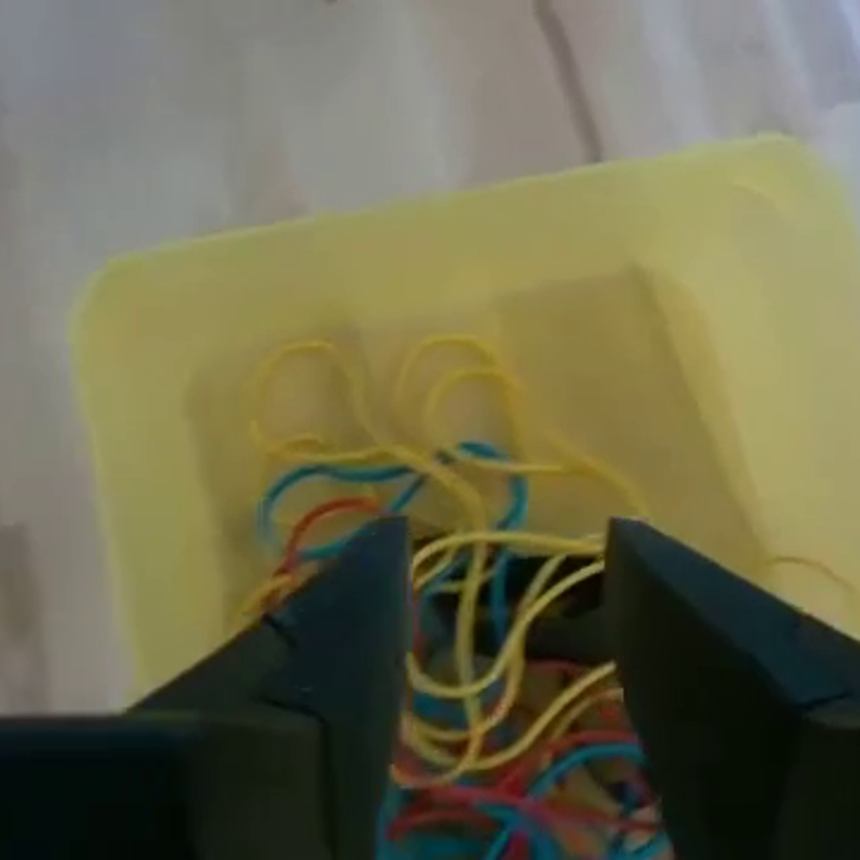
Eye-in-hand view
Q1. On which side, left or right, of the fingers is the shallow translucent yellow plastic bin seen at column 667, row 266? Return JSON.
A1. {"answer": "right"}

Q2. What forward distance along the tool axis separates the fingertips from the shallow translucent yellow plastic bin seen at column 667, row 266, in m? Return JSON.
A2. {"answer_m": 0.16}

